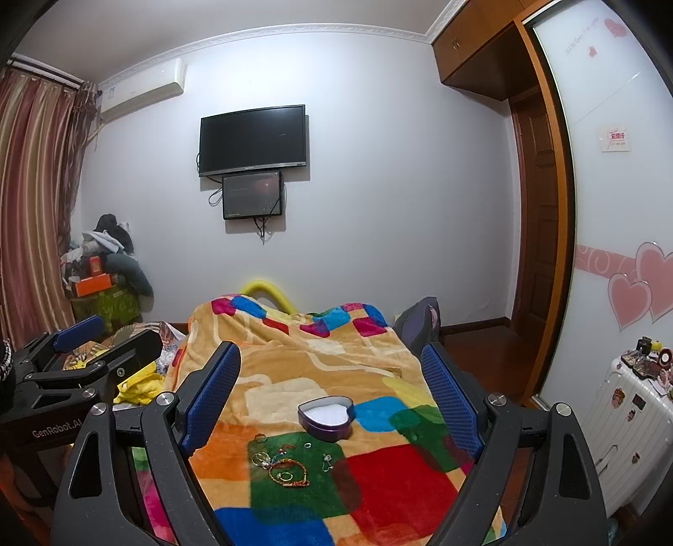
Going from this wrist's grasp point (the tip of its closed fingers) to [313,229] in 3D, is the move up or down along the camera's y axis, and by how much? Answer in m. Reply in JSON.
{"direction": "up", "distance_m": 0.355}

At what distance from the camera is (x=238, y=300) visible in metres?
0.997

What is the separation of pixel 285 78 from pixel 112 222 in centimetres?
169.8

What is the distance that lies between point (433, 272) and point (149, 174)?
2.267 m

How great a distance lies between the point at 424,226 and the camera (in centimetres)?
171.9

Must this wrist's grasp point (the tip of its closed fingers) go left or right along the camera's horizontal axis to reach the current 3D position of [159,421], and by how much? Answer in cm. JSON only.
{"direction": "left", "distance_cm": 5.4}

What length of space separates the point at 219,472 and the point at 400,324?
5.161 feet

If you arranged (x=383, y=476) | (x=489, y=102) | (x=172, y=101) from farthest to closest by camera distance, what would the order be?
(x=489, y=102)
(x=172, y=101)
(x=383, y=476)

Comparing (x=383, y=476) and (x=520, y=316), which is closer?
(x=383, y=476)

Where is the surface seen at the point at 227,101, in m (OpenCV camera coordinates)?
(-0.716, -1.264, 1.434)

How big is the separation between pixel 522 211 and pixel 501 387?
1.388 metres

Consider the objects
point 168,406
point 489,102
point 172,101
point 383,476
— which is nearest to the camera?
point 168,406

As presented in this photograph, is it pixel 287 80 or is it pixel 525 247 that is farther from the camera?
pixel 525 247

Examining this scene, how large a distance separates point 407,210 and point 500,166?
98.3 cm

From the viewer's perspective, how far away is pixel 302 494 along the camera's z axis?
254 mm

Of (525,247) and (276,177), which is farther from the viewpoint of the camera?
(525,247)

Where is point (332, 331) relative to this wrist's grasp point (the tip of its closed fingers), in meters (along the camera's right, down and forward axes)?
(0.014, 0.170, 0.859)

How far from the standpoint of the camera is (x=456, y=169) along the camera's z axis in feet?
5.377

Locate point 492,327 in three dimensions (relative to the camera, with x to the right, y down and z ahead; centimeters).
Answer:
(148.0, 44.5, 197.8)

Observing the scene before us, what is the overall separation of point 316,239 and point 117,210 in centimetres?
165.6

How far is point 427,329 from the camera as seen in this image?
5.135ft

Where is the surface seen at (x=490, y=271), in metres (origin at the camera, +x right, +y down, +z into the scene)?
(1.339, -0.051, 1.843)

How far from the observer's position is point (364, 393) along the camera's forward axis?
19.24 inches

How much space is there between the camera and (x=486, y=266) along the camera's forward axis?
1.828 m

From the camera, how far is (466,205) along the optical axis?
5.588ft

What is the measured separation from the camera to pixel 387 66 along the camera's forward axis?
1.433 m

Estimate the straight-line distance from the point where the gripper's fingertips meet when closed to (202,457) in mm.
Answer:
334
